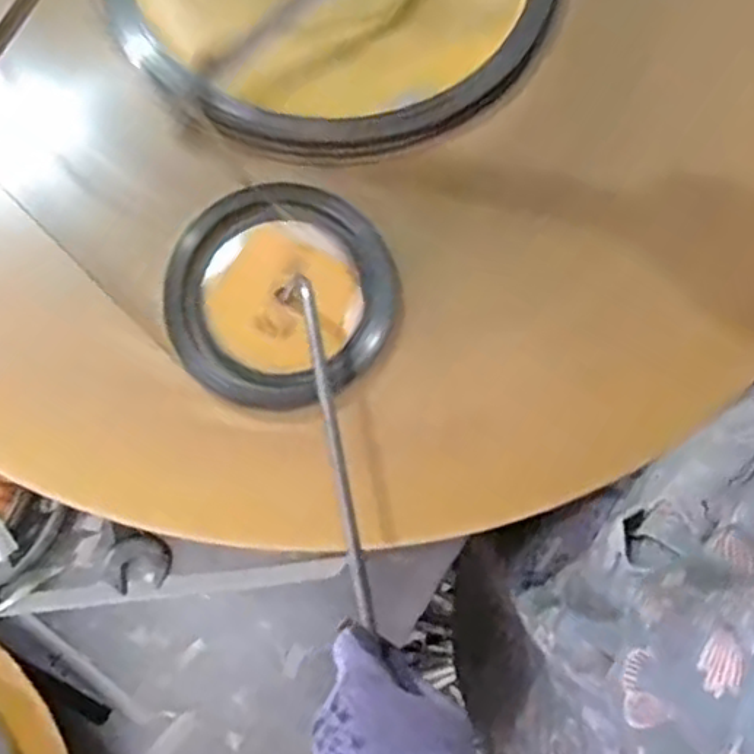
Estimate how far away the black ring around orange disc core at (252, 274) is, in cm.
52.5
